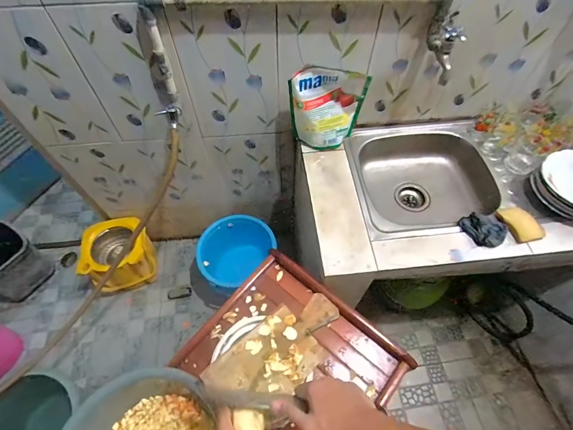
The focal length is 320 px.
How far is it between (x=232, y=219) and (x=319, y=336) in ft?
2.155

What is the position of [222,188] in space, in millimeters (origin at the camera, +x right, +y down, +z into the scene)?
(-249, -104, 1262)

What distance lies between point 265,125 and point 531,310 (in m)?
1.134

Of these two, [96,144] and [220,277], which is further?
[220,277]

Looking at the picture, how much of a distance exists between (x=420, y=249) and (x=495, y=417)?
0.879m

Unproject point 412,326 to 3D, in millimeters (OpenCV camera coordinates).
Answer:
(530, 470, 1351)

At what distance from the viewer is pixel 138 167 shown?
43.46 inches

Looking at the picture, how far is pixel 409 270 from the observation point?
80.7 centimetres

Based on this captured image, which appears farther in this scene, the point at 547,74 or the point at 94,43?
the point at 547,74

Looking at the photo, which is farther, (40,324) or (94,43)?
(40,324)

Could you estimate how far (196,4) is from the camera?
68.5 centimetres

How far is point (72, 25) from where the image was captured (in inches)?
27.78

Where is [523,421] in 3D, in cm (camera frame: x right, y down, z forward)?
(86.4, 75.3, 117.1)

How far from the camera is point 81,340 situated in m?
1.306

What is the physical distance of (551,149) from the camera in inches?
36.09

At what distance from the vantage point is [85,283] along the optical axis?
1.447m

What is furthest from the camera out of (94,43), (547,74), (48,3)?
(547,74)

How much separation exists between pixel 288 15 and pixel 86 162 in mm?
809

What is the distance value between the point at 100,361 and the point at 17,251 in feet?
2.015

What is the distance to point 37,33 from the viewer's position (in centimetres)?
72.2

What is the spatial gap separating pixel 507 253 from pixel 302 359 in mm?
600

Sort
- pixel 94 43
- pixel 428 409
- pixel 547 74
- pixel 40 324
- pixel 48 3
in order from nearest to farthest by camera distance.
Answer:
pixel 48 3, pixel 94 43, pixel 547 74, pixel 428 409, pixel 40 324

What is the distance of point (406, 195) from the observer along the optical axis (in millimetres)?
1045
